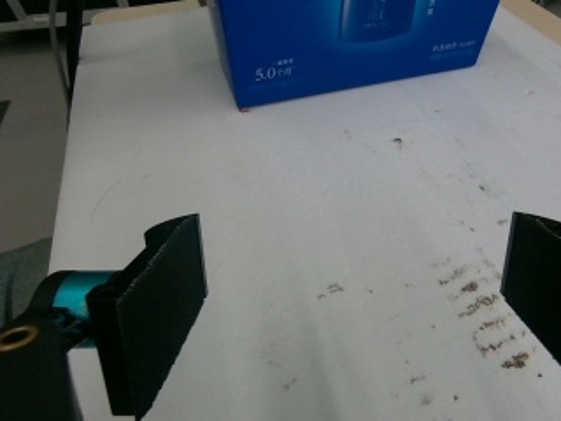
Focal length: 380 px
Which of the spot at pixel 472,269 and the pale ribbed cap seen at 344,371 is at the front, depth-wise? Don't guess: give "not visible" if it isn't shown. not visible
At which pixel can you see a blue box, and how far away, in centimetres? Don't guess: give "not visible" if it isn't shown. 355,34, 31.6cm
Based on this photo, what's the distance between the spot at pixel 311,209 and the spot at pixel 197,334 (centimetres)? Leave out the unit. 11.0
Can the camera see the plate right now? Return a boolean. False
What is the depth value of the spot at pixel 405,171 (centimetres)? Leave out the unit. 28.7
